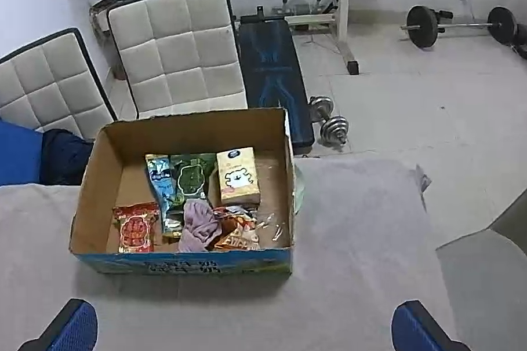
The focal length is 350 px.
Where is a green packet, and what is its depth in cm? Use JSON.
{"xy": [192, 169], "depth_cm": 59.5}
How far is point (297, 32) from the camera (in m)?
2.03
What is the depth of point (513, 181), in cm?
135.4
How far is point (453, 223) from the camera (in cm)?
127.3
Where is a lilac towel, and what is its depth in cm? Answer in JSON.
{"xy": [202, 226], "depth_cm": 52.6}
